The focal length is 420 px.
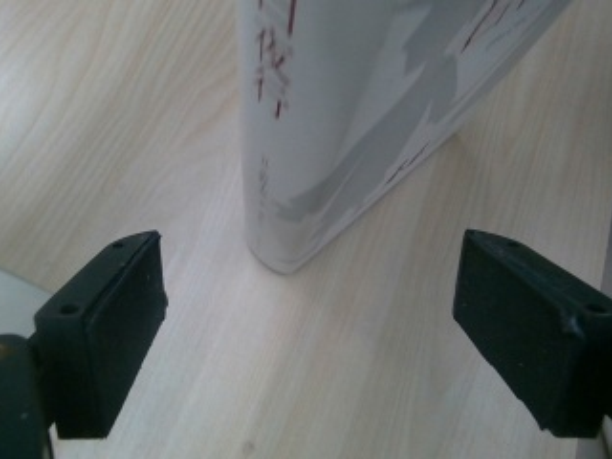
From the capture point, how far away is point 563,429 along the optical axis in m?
0.070

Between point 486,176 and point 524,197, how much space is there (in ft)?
0.084

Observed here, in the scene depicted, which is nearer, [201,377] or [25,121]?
[201,377]

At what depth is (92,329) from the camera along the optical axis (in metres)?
0.063

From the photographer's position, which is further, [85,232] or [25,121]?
[25,121]

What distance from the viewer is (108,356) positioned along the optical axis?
0.068 m

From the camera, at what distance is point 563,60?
1.017 feet

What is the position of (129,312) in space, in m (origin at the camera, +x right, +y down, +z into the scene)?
(-0.034, 0.016, 0.077)

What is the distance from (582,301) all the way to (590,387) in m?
0.013

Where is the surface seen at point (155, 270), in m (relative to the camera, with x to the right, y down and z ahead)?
(-0.034, 0.009, 0.090)

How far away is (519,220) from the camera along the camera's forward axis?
26.1 cm

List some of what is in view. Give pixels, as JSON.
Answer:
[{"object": "book", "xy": [343, 123]}]

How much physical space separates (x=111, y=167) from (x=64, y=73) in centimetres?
8.2

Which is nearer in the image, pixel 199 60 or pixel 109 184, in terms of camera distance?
pixel 109 184

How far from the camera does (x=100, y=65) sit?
0.890ft

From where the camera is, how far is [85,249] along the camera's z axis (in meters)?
0.228

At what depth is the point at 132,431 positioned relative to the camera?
19.8 centimetres

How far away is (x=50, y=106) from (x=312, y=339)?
223mm
